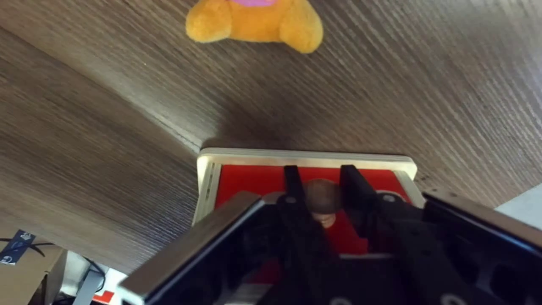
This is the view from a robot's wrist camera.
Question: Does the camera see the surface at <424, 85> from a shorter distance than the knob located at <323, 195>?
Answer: no

